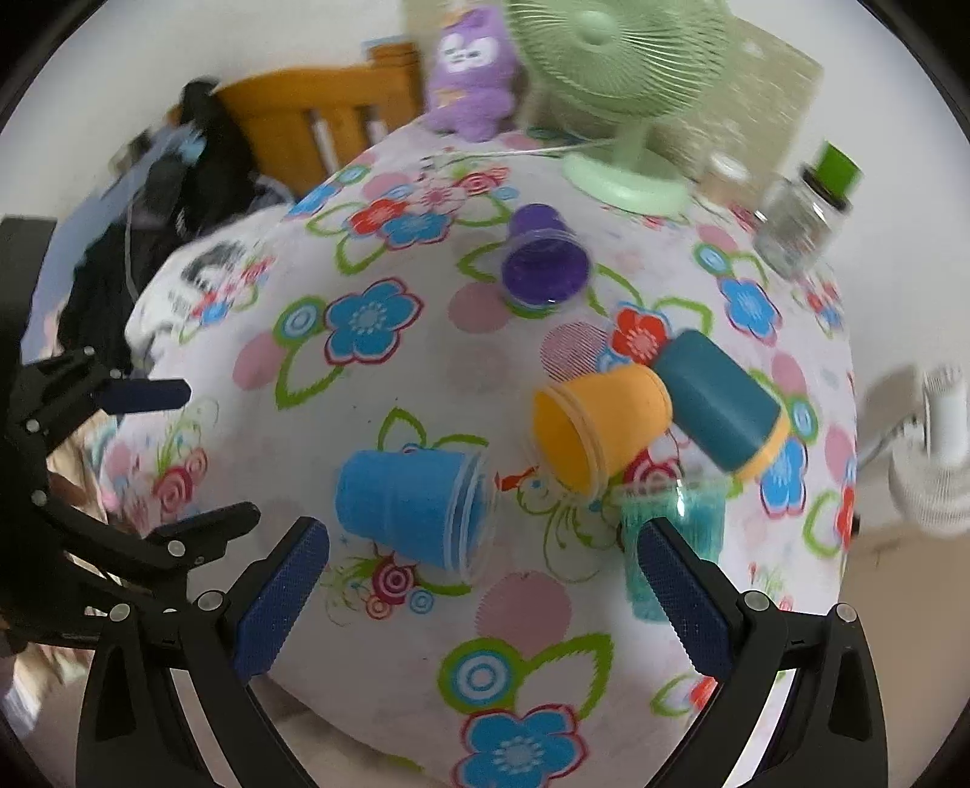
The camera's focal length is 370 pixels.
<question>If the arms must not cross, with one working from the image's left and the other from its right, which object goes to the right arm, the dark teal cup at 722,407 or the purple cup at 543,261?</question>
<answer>The dark teal cup</answer>
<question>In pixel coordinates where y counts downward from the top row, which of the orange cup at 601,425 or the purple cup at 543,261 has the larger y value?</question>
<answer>The orange cup</answer>
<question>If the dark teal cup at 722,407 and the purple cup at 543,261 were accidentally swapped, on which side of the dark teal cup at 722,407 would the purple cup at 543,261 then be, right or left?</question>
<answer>Right</answer>
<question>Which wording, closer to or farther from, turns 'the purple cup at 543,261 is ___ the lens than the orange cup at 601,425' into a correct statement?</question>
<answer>Farther from</answer>
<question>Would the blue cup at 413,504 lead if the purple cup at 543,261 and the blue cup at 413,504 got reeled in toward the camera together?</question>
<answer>Yes</answer>
